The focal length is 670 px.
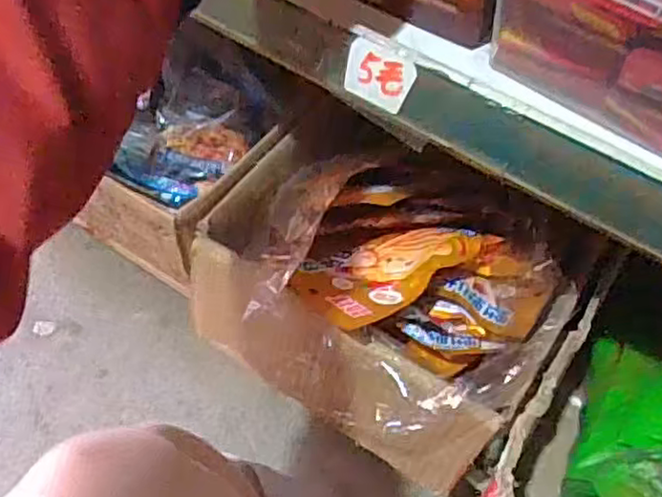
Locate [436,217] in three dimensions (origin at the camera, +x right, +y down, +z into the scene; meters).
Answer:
(0.086, -0.025, 0.553)

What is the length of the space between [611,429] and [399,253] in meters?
0.204

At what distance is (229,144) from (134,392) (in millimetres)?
317

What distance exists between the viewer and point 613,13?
0.320 m

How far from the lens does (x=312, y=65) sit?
16.51 inches

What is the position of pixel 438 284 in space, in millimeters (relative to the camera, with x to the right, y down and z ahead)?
(84, 28, 523)

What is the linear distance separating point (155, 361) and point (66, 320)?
4.93 inches

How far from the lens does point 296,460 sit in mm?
752

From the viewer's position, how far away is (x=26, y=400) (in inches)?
30.39

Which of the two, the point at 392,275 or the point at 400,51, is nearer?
the point at 400,51

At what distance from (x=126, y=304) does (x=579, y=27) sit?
664 mm

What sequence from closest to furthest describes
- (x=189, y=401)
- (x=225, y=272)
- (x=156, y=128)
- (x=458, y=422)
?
(x=458, y=422)
(x=225, y=272)
(x=156, y=128)
(x=189, y=401)

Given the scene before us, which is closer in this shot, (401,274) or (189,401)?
(401,274)

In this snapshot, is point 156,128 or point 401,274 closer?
point 401,274

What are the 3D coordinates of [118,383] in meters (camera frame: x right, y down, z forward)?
(-0.251, 0.160, 0.796)

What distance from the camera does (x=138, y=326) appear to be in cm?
83.6

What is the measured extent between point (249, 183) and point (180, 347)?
0.332 metres

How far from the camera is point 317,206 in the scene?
50.2cm

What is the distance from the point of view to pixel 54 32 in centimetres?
21.0

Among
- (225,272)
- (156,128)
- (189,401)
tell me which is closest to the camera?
(225,272)

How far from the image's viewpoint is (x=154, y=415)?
0.782 meters

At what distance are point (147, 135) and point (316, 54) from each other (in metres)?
0.309

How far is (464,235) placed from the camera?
52.2 cm
